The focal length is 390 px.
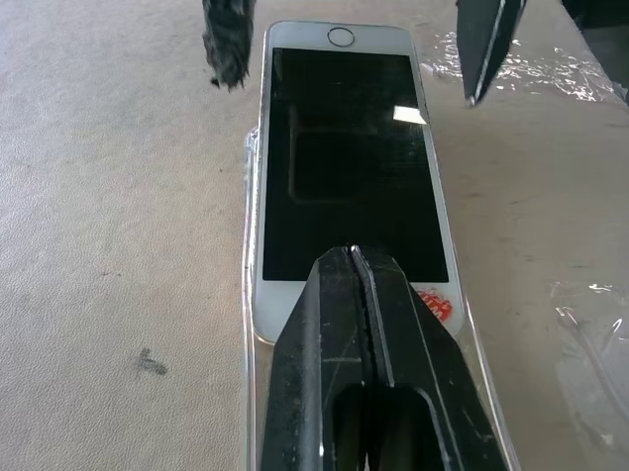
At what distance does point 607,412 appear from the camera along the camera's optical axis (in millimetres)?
100

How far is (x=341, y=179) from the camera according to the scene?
0.120 meters

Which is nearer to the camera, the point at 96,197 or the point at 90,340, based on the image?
the point at 90,340

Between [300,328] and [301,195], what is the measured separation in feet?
0.189

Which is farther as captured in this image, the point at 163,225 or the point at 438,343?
the point at 163,225

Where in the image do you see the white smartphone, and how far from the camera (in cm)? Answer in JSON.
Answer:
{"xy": [349, 161], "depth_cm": 12.3}

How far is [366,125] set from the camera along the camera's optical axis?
13.1 cm

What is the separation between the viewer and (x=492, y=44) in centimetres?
10.4

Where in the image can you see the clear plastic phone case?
(252, 326)

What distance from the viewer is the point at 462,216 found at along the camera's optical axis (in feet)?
0.441

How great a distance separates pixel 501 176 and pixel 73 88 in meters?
0.171

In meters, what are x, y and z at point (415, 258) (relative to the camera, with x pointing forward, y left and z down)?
(0.109, -0.028, 0.007)

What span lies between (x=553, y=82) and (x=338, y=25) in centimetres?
11.5

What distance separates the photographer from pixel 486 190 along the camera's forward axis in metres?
0.142

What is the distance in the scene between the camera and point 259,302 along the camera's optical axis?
10.1 centimetres

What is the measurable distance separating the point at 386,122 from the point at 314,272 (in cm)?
7.3

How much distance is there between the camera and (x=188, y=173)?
5.30 inches

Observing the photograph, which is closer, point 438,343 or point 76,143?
point 438,343

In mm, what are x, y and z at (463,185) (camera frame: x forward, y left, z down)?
(142, -54, -18)
